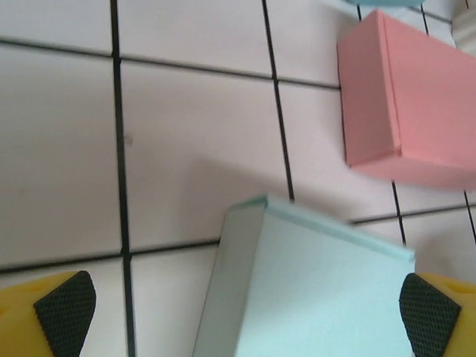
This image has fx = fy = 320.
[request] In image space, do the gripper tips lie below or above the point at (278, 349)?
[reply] Above
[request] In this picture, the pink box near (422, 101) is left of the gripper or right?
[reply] Right
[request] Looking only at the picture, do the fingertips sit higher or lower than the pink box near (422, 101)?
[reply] Lower
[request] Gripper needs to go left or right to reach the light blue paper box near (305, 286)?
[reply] Right
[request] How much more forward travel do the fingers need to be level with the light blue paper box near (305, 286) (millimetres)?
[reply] 35 millimetres
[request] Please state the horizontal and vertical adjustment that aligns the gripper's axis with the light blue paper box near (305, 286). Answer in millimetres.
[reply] 26 millimetres to the right, 36 millimetres down
